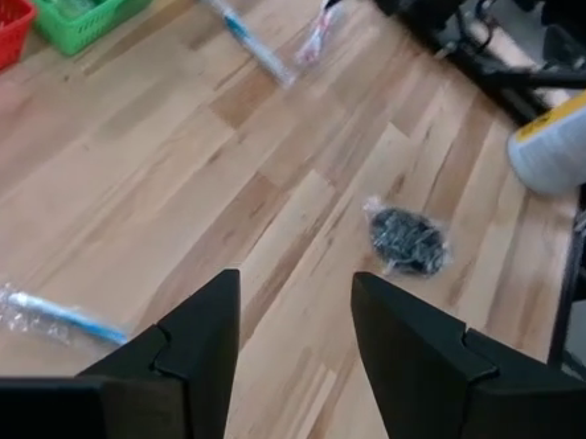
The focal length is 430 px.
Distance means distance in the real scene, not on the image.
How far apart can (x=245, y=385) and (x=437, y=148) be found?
400 millimetres

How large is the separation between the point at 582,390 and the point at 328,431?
36.7 cm

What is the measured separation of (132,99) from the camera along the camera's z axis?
15.67 inches

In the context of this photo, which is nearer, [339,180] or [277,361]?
[277,361]

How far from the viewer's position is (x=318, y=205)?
0.456 metres

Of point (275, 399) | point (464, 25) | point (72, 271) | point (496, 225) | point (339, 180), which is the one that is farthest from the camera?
point (464, 25)

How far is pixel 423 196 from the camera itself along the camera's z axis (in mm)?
538

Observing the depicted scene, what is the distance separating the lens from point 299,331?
0.392 metres

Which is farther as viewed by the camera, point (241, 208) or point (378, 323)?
point (241, 208)

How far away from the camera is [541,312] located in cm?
55.8

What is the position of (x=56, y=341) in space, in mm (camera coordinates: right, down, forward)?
(-172, 89, 296)

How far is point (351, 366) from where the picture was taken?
404 mm

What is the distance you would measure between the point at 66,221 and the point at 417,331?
32.7cm

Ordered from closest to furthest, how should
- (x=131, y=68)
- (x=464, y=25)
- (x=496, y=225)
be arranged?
1. (x=131, y=68)
2. (x=496, y=225)
3. (x=464, y=25)

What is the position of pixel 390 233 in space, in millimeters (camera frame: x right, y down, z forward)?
(105, 15, 477)

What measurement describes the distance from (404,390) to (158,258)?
12.11 inches

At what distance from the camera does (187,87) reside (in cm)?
43.3

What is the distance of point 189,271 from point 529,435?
33.6cm

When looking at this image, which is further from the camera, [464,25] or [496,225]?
[464,25]

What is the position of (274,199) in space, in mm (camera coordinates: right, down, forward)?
(-19, -21, 433)

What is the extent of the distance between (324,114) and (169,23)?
200 mm

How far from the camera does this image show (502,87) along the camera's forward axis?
2.244ft

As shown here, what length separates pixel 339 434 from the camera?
0.374 meters
